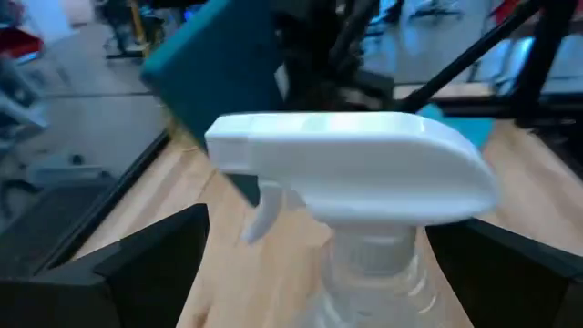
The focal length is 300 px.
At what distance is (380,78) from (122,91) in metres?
3.655

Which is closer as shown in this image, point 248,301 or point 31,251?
point 248,301

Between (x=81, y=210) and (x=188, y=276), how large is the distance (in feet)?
2.665

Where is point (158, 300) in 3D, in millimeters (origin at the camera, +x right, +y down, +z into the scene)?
(-35, 34, 75)

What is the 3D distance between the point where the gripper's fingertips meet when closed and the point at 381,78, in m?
0.176

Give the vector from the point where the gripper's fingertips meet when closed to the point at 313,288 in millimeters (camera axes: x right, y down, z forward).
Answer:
(13, 124, 238)

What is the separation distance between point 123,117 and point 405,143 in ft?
10.163

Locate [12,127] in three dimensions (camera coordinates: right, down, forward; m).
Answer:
(-1.370, -0.196, 1.420)

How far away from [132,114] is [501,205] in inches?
117.01

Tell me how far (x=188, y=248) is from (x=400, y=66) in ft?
9.327

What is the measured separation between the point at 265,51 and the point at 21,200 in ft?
6.291

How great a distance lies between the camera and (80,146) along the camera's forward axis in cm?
232.4

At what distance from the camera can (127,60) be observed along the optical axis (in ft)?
13.432

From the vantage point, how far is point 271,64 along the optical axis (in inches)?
9.50

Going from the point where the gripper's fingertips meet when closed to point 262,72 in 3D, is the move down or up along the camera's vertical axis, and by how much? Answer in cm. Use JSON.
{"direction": "up", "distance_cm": 9.4}

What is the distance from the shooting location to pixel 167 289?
3.09 inches

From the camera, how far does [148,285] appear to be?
7.0 centimetres

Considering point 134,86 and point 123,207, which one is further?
point 134,86

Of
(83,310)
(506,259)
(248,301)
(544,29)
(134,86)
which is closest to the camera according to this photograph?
(83,310)

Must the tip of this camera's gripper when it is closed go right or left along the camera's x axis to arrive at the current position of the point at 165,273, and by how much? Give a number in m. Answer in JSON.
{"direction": "left", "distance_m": 0.044}

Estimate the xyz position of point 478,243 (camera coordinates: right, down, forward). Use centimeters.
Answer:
(5.1, 2.1, 8.1)

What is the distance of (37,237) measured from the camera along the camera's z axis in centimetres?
66.6

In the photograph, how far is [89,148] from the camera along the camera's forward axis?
228.1 centimetres

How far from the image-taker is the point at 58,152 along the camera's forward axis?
226.6cm

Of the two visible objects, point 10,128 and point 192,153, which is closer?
point 192,153

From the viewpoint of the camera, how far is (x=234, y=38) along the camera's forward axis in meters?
0.195

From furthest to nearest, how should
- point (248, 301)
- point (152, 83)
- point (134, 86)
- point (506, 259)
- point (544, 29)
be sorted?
1. point (134, 86)
2. point (544, 29)
3. point (248, 301)
4. point (152, 83)
5. point (506, 259)
